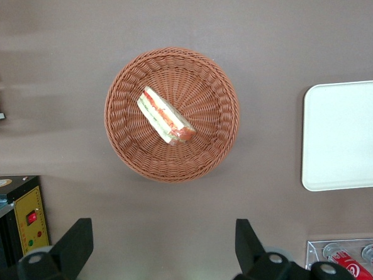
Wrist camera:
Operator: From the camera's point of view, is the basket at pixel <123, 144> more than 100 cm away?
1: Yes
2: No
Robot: 2
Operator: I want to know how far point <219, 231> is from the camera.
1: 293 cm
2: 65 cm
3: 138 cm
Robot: 2
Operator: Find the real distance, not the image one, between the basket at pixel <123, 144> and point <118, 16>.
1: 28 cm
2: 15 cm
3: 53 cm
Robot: 1
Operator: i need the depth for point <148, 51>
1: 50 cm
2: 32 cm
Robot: 1
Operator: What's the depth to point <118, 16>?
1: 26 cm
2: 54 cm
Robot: 2
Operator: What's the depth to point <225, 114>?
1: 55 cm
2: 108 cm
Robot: 1
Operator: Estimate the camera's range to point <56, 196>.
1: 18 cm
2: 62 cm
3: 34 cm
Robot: 2
